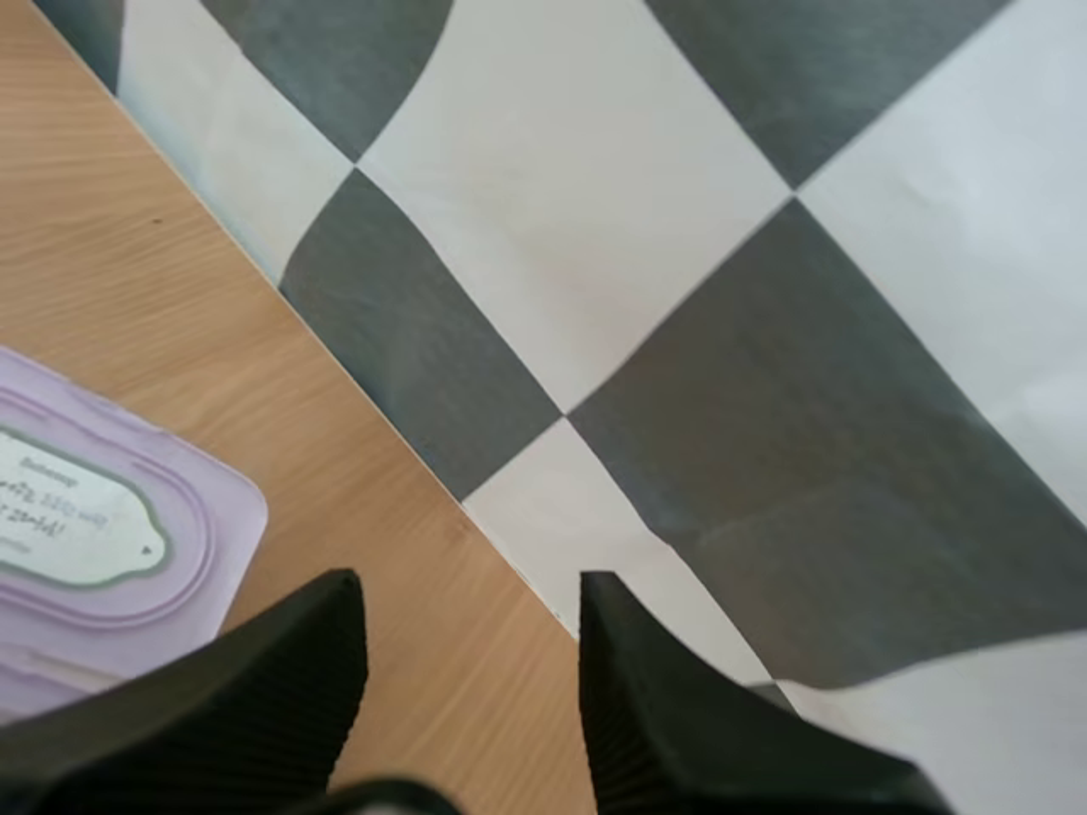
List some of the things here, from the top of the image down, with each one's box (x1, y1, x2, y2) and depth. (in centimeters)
1. checkered paper sheet: [39, 0, 1087, 815], 20.6 cm
2. purple plastic container: [0, 348, 267, 722], 18.2 cm

